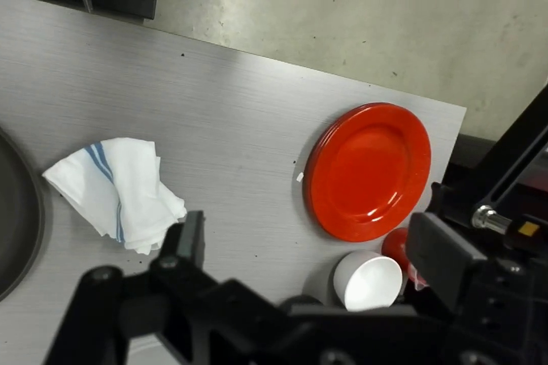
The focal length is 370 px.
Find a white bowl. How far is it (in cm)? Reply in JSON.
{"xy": [368, 275], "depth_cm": 63.0}
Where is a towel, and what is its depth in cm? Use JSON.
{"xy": [104, 178], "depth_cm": 43.1}
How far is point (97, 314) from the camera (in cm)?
9.0
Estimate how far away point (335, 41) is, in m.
1.41
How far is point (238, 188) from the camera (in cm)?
54.5
